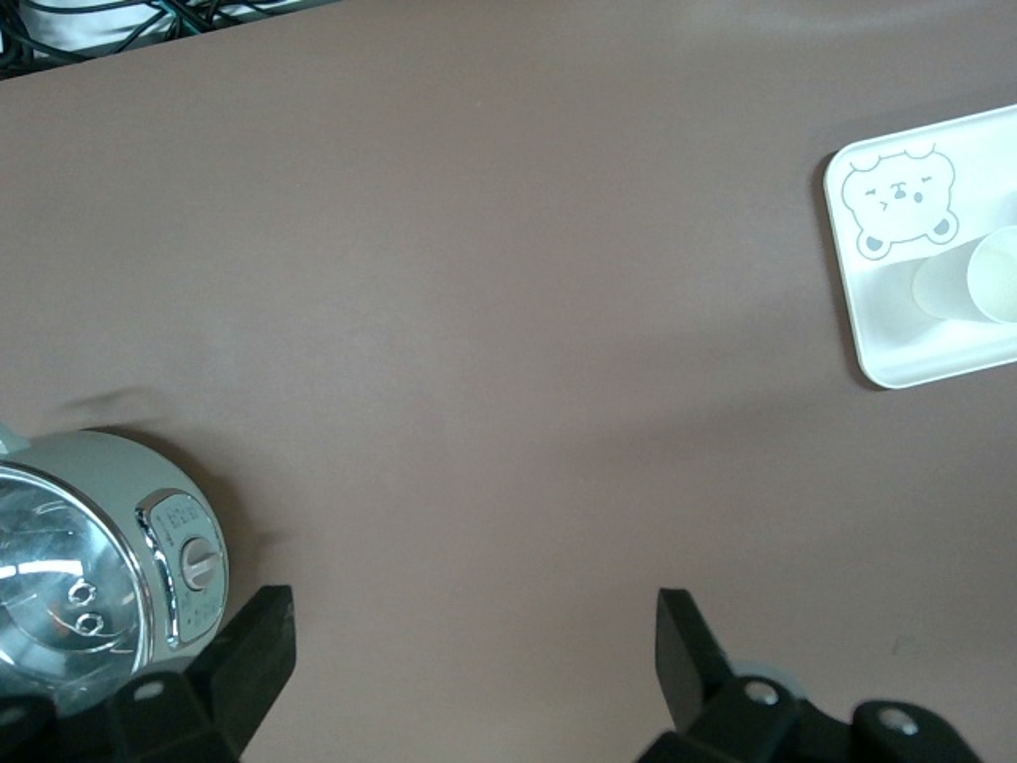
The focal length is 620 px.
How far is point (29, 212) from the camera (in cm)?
54.5
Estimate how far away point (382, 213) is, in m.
0.547
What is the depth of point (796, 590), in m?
0.570
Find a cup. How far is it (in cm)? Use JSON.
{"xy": [970, 282], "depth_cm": 46.6}
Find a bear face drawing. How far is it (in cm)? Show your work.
Position in the image: (898, 199)
Opposite edges: (853, 214), (949, 191)
Size in the image = sqrt((949 - 853)^2 + (214 - 191)^2) = 99 px
Physical size: about 8.8 cm
Distance = focal length * physical size / size in the image = 620 * 8.8 / 99 = 55.1 cm
